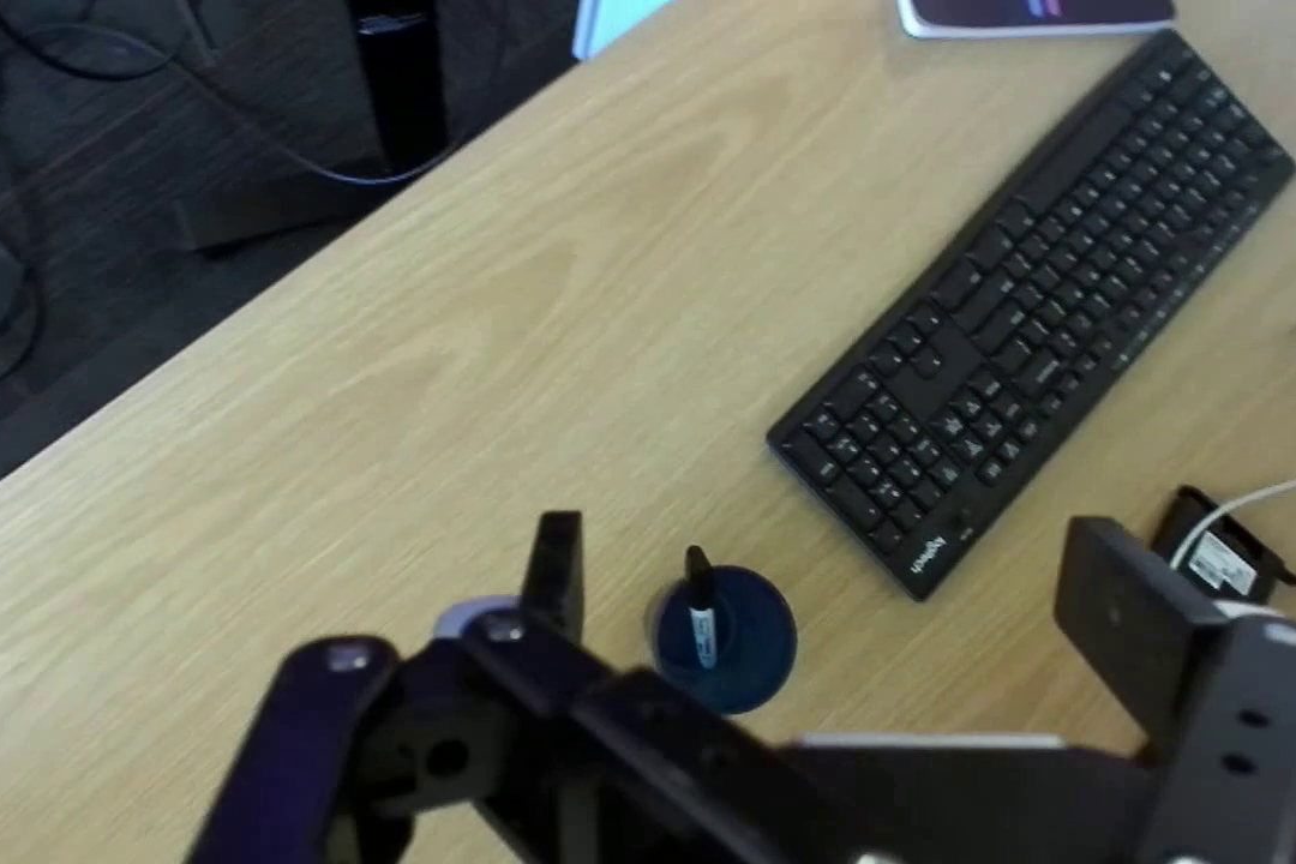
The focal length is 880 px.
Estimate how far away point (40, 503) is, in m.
0.463
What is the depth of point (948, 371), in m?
0.569
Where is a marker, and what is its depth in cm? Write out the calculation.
Location: (697, 568)
Opposite edges: (698, 547), (705, 669)
Size in pixels = √((705 - 698)² + (669 - 547)²) = 122 px
Real size ≈ 6.7 cm
Depth = focal length · real size / size in pixels = 880 · 6.7 / 122 = 48.3 cm
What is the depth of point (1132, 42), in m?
0.652
